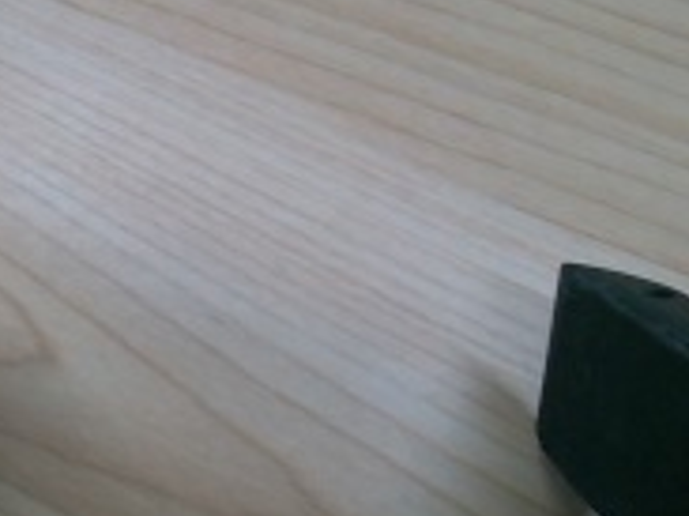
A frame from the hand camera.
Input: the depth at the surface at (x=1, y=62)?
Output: 124 mm
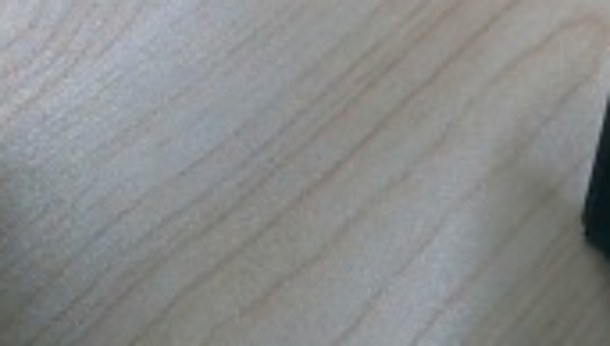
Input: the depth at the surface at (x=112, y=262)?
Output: 103 mm
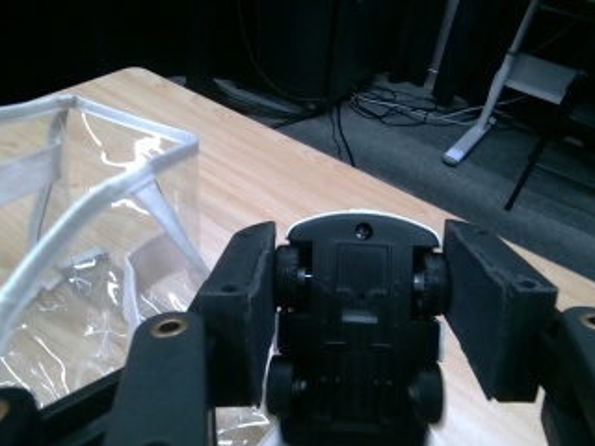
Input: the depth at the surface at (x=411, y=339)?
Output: 92 mm
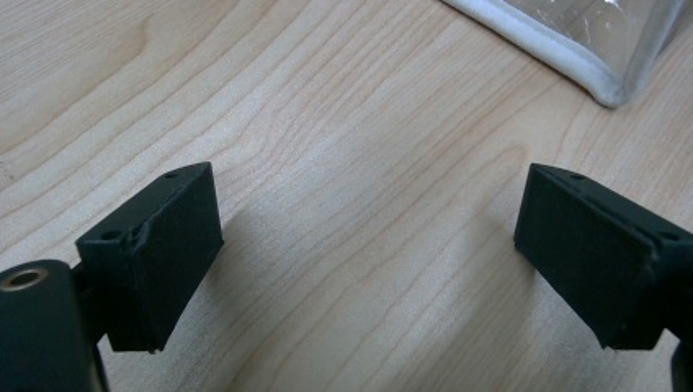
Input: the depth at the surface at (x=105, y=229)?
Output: 63 mm
